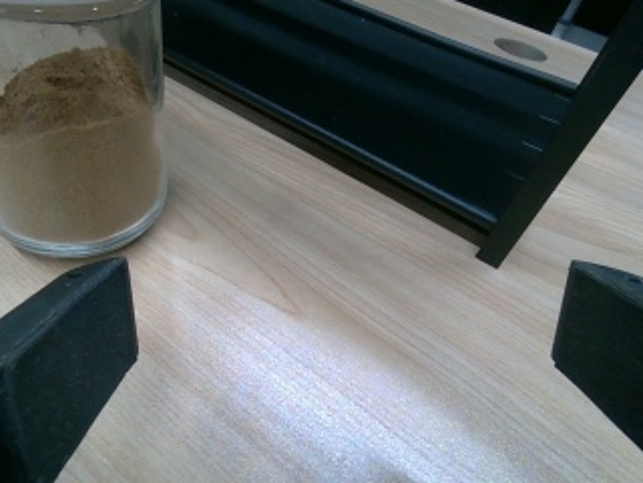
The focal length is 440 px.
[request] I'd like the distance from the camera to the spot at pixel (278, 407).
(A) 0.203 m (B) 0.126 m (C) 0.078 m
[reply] (B)
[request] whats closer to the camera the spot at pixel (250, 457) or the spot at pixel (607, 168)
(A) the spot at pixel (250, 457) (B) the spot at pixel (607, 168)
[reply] (A)
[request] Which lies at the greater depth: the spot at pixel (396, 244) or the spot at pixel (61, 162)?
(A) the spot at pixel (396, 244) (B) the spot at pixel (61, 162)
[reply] (A)
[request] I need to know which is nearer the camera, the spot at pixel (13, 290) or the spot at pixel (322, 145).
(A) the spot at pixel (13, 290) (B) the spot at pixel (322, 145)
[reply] (A)
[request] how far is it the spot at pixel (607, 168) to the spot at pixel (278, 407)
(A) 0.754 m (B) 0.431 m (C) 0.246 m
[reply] (C)
